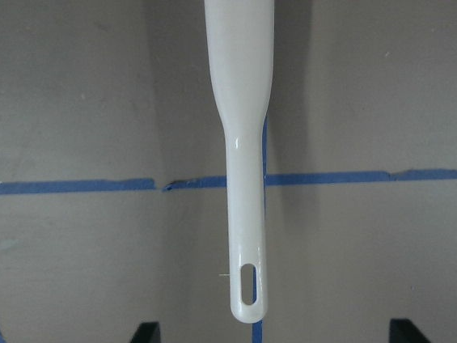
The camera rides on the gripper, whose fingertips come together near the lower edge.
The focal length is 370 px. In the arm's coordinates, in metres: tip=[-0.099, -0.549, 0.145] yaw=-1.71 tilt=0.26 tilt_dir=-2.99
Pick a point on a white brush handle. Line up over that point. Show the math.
White brush handle: at (239, 24)
Spot straight below the gripper: (255, 247)
Error right in the image ≈ -0.005 m
Error up in the image ≈ 0.129 m
Image right, in the arm's axes = (cos(yaw), sin(yaw)) = (cos(-1.71), sin(-1.71)) = (-0.139, -0.990)
Image up, in the arm's axes = (-sin(yaw), cos(yaw)) = (0.990, -0.139)
Move = error right * image right + error up * image up = -0.005 * (-0.139, -0.990) + 0.129 * (0.990, -0.139) = (0.128, -0.013) m
Goal = tip + move = (-0.099, -0.549) + (0.128, -0.013) = (0.029, -0.562) m
Length of the move = sqrt(0.128^2 + (-0.013)^2) = 0.129 m
Lined up before the move (within 0.02 m)? 0.129 >= 0.02, so no
